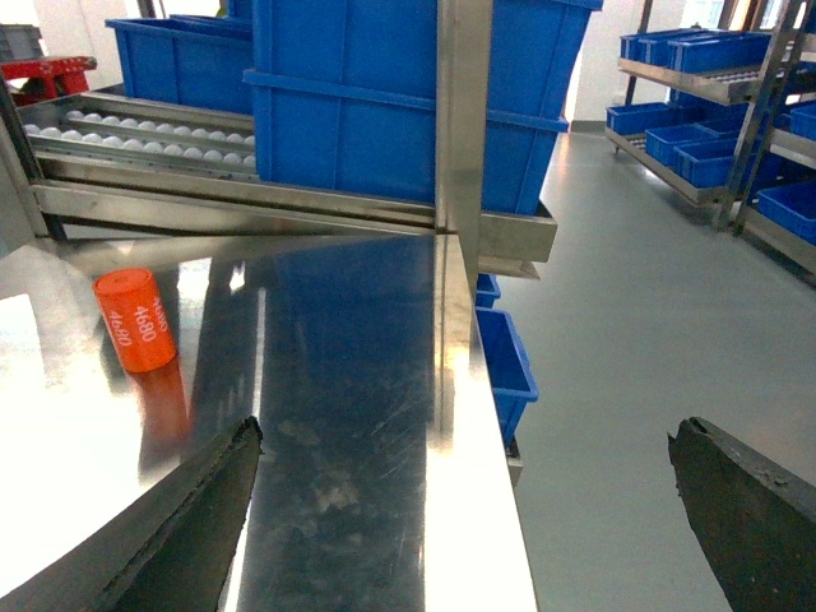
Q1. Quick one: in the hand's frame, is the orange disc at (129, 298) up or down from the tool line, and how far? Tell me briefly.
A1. Move 132 mm down.

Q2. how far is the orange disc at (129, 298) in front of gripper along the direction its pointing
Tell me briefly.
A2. It's 297 mm.

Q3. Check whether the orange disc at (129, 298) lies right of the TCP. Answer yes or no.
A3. No.

